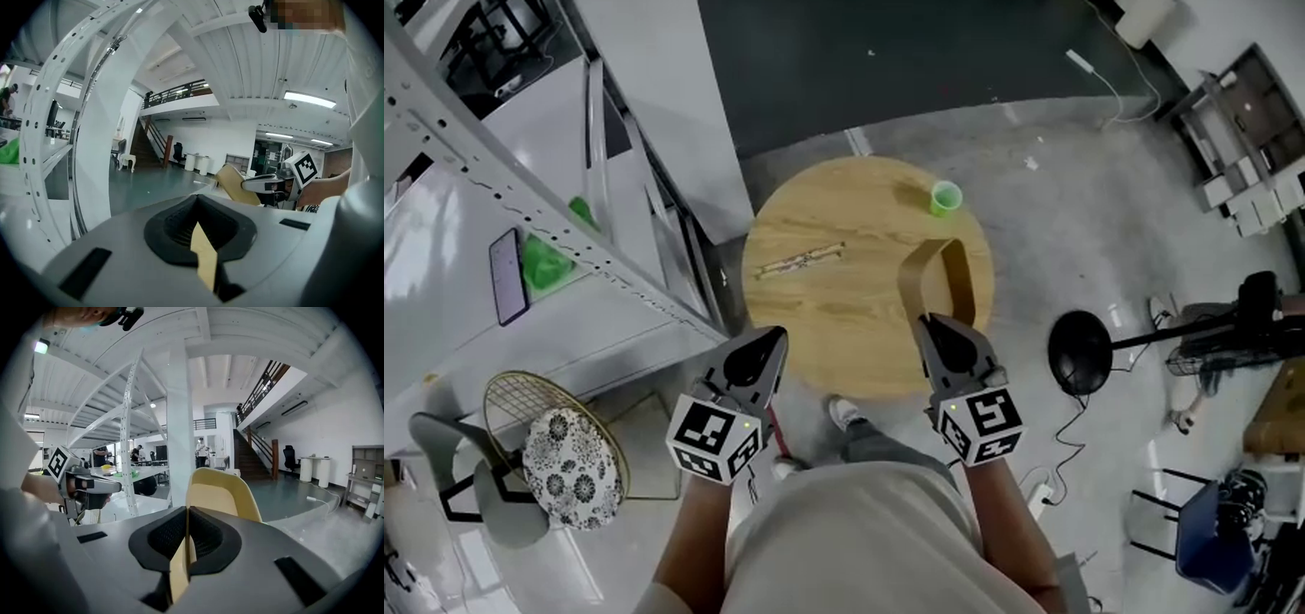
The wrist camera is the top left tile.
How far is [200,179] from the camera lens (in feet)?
9.519

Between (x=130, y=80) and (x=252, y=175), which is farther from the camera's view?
(x=252, y=175)

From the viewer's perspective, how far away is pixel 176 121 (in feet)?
14.713

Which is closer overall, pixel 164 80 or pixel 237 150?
pixel 237 150

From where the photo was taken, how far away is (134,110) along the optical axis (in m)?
2.194

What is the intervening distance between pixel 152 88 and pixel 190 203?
21.354ft

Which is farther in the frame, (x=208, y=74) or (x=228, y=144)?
(x=228, y=144)

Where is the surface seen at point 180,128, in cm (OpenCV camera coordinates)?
(-58.2, -119.0, 438.2)

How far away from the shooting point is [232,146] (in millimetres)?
3423

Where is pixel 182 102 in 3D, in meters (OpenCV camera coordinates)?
(-0.362, -1.900, 3.186)

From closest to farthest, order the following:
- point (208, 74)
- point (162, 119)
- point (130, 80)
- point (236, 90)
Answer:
point (130, 80) → point (208, 74) → point (236, 90) → point (162, 119)

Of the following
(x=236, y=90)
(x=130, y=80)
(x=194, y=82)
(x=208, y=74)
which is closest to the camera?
(x=130, y=80)

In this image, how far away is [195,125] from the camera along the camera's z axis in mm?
4054

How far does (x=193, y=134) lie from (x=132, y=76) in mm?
3670

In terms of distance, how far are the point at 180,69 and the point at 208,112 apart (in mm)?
3380

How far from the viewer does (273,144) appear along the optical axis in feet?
12.632

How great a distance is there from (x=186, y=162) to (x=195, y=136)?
1226 millimetres

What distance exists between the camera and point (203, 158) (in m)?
3.598

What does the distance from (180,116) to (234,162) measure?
10.226 feet

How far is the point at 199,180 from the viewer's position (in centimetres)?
277.9

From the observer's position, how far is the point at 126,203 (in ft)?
3.461

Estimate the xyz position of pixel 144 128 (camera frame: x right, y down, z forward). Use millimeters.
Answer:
(-2388, -1223, 4291)

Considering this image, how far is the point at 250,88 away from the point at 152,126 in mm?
4171
